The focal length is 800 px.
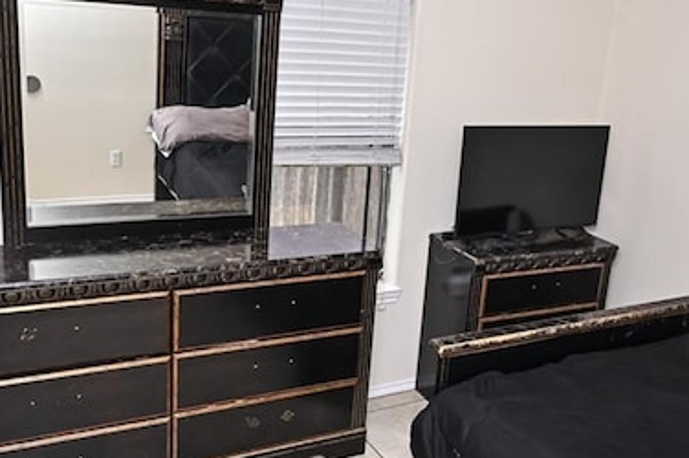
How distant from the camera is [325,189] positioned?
368 centimetres

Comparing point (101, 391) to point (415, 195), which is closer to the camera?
point (101, 391)

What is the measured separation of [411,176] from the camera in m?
3.74

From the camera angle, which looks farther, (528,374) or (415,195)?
(415,195)

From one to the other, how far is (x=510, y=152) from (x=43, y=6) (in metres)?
2.07

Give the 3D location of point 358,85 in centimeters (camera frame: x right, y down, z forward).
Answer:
(6, -64, 355)

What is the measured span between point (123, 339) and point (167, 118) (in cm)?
87

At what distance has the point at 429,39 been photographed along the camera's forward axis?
358 cm

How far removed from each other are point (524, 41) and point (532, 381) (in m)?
1.79

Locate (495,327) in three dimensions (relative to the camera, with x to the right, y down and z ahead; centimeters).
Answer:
(73, 47, 381)

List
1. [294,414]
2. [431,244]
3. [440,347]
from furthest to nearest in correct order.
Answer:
1. [431,244]
2. [294,414]
3. [440,347]

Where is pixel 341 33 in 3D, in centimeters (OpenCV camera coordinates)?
(-1, -84, 343)

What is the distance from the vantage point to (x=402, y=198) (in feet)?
12.3

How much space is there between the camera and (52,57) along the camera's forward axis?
2926mm

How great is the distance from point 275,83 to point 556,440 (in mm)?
1790

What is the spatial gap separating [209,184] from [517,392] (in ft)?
4.88

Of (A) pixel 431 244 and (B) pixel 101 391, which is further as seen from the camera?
(A) pixel 431 244

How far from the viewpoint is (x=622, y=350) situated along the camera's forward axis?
10.0ft

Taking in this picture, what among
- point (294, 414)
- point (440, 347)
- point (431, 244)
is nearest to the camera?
point (440, 347)

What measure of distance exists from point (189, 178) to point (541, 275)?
1.74 metres

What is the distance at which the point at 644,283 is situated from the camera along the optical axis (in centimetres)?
397

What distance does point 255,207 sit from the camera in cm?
338

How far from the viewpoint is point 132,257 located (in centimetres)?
297
